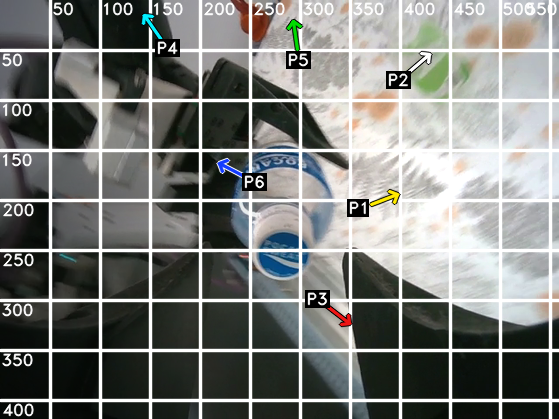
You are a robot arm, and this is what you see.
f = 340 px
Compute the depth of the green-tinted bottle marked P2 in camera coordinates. ~360 mm
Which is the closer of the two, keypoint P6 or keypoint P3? Keypoint P6
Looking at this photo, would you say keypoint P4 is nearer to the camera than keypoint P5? Yes
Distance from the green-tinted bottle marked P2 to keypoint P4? ~282 mm
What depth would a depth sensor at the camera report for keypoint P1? ~480 mm
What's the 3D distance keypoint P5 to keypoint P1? ~436 mm
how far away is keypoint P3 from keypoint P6 ~335 mm
